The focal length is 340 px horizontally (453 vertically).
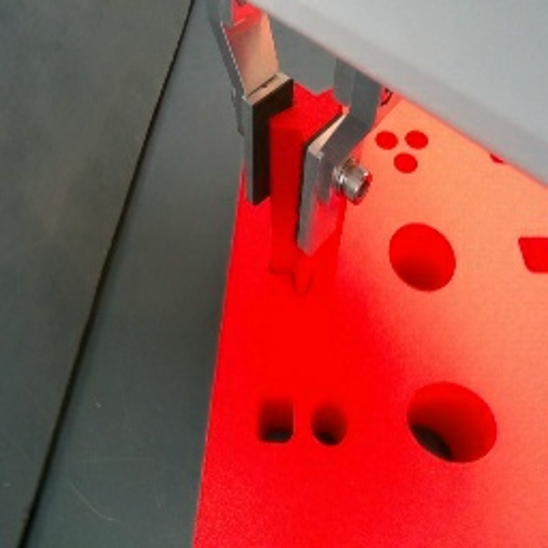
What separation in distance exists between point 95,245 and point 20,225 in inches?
1.91

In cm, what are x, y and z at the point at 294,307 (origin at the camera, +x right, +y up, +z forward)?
(1.4, -1.2, 18.1)

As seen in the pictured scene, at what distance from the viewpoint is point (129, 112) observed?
31.5cm

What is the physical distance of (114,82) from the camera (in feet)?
1.018

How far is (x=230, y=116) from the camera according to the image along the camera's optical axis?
1.104 ft

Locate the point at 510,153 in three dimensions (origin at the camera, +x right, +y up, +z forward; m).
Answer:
(0.045, 0.017, 0.061)

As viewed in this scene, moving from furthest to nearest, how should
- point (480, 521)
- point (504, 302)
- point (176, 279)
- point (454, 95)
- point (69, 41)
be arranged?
point (69, 41), point (176, 279), point (504, 302), point (480, 521), point (454, 95)

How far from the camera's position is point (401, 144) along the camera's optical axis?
0.746ft

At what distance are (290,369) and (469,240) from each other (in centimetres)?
11.8

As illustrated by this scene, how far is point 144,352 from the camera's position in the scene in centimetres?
23.3

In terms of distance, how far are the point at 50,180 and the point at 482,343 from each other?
0.943 feet

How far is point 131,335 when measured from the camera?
24.0cm

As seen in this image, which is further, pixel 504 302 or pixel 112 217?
pixel 112 217

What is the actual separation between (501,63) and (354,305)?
0.415ft

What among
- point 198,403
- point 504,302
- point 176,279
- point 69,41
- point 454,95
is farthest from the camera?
point 69,41

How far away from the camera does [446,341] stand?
16.5 centimetres

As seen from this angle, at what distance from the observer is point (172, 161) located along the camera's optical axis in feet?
1.031

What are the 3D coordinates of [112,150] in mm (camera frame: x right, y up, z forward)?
(-135, 82, 290)

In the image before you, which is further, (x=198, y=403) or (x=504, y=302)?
(x=198, y=403)

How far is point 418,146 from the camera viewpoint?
0.778 feet

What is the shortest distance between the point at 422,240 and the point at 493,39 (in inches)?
6.13

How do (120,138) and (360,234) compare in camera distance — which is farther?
(120,138)

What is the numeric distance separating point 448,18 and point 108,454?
0.748 feet
